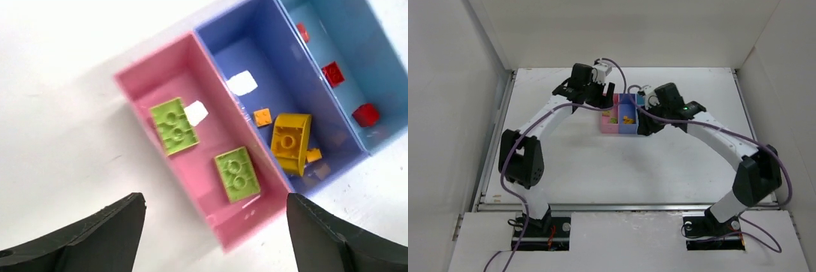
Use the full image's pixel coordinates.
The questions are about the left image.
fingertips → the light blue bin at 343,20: 245 millimeters
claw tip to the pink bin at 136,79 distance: 153 millimeters
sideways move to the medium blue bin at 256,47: 40 millimeters right
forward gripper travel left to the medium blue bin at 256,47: 210 millimeters
